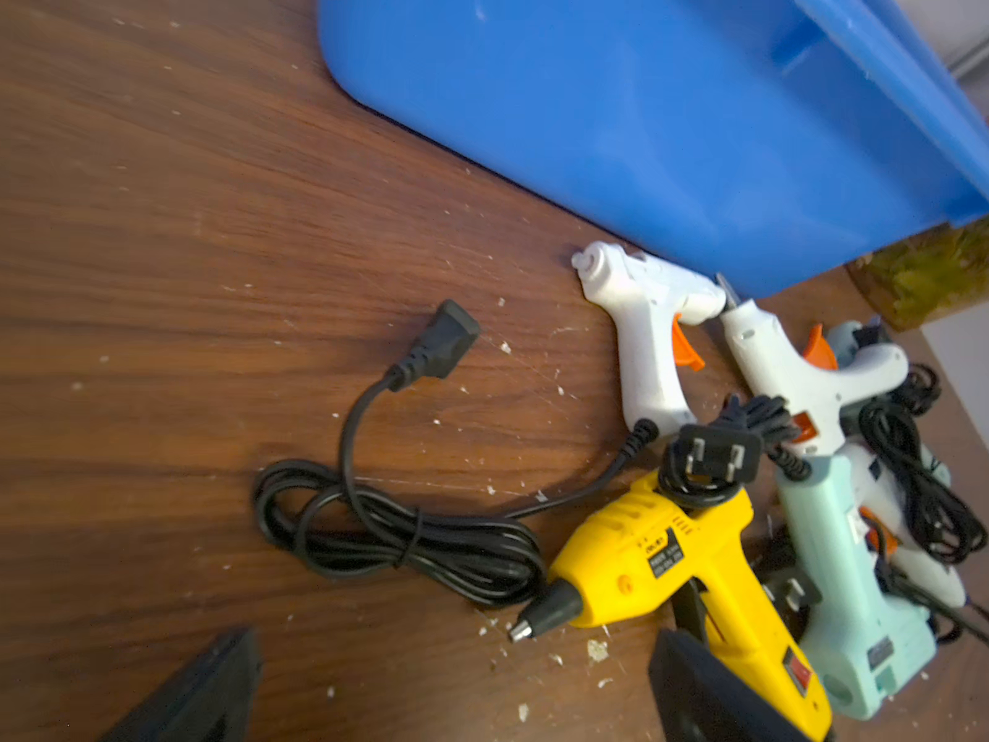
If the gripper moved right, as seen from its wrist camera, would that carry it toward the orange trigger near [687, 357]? yes
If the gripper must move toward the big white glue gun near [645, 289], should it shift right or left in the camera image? right
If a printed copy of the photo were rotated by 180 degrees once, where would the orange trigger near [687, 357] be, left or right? left
